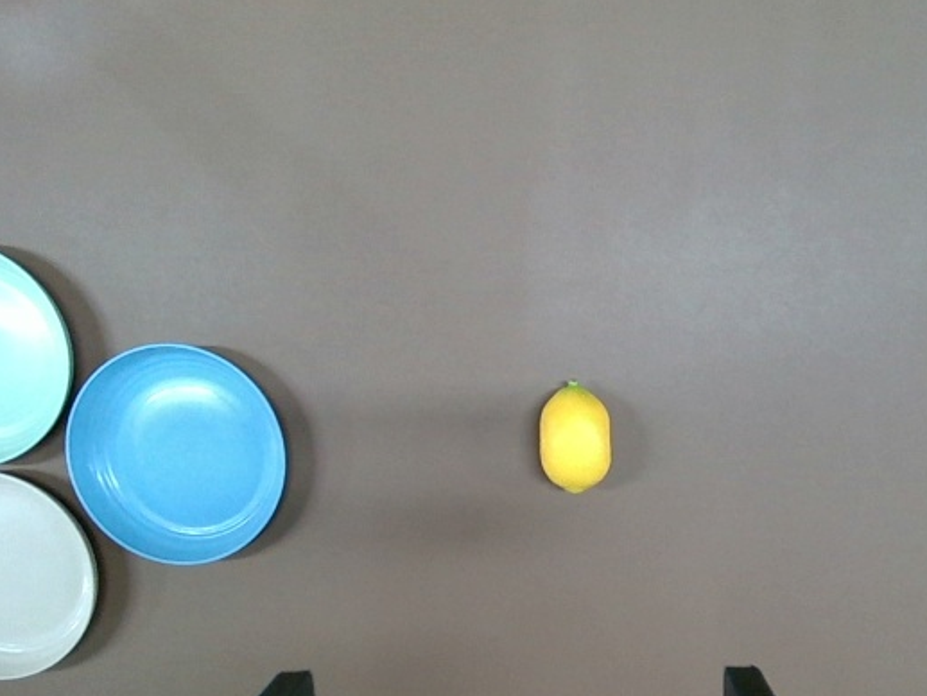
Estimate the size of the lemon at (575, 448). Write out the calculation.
Physical size ~ 9.2 cm
Opposite edges: (575, 381), (575, 492)
Apparent size = 492 - 381 = 111 px
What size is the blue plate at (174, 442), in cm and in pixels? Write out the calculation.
Physical size ~ 19.8 cm
Opposite edges: (176, 345), (176, 564)
Apparent size = 564 - 345 = 219 px
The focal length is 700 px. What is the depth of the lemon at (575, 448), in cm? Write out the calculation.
Distance = focal length * physical size / apparent size = 700 * 9.2 / 111 = 58.0 cm
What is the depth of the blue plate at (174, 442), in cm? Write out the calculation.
Distance = focal length * physical size / apparent size = 700 * 19.8 / 219 = 63.3 cm
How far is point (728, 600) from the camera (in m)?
0.631
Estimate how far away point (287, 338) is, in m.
0.617
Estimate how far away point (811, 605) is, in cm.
62.8
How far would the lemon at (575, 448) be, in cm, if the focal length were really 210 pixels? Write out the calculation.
Distance = focal length * physical size / apparent size = 210 * 9.2 / 111 = 17.4 cm
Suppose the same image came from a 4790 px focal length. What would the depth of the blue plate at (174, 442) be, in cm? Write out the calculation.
Distance = focal length * physical size / apparent size = 4790 * 19.8 / 219 = 433.1 cm
